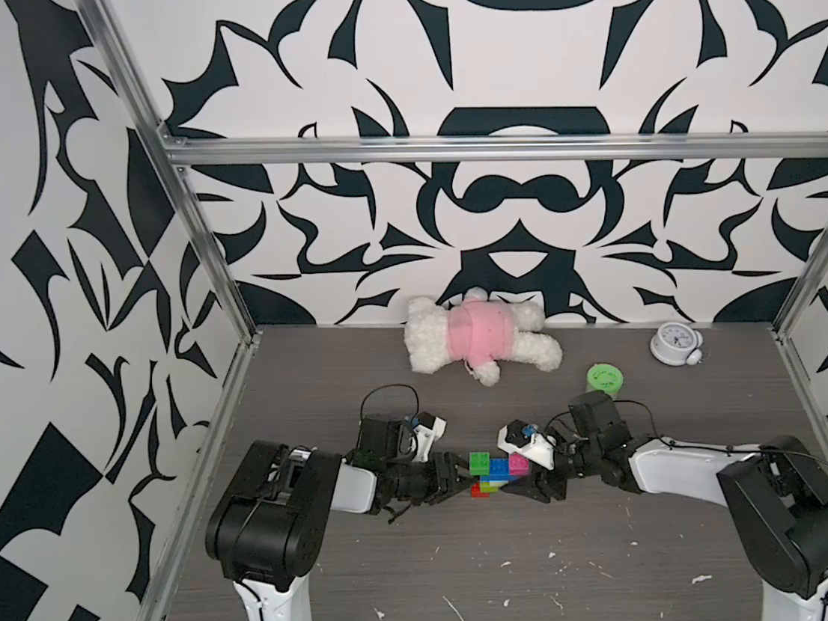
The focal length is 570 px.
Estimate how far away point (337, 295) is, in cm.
121.1
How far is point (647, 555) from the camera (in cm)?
91.7
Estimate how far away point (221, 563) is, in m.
0.532
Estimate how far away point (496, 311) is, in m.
1.110
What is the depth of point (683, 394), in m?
1.136
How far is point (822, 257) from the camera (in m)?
1.111
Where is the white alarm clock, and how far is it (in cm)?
(675, 343), 116.0 cm
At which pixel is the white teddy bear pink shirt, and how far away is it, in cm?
(480, 331), 109.5 cm
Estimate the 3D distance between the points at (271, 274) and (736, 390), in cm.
98.8
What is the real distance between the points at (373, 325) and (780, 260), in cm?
86.9
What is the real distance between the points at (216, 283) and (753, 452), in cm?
104.3
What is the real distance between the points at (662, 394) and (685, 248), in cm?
29.8
